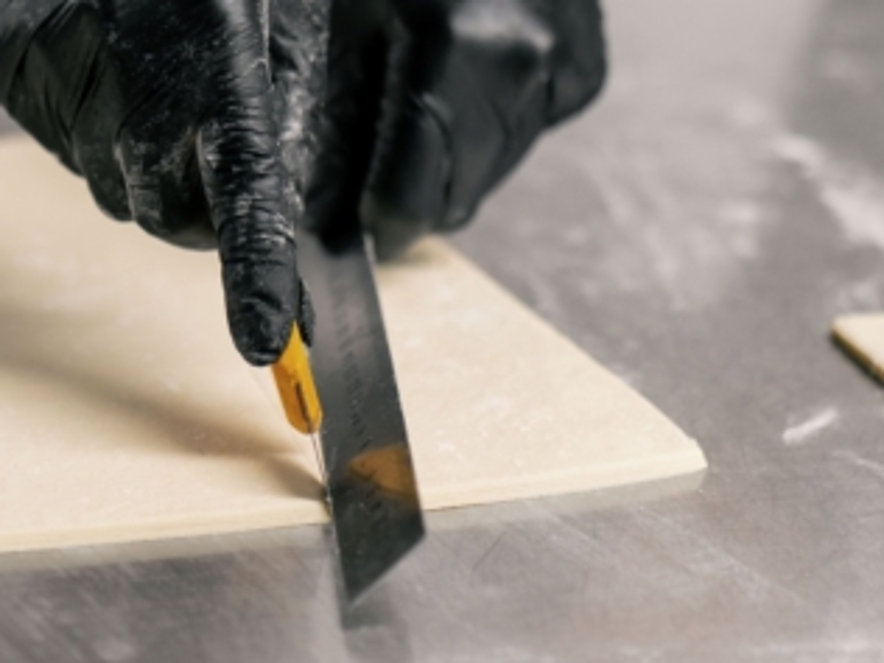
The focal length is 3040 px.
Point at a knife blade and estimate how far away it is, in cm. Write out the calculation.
Pixel: (359, 415)
Opposite edges: (337, 239), (379, 580)
Size in the image = √((379 - 337)² + (580 - 239)²) = 344 px
Actual size ≈ 8.3 cm
Distance = focal length × actual size / size in the image = 3040 × 8.3 / 344 = 73.3 cm
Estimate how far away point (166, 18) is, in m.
0.765
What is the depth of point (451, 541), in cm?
71.6
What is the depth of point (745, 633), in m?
0.682
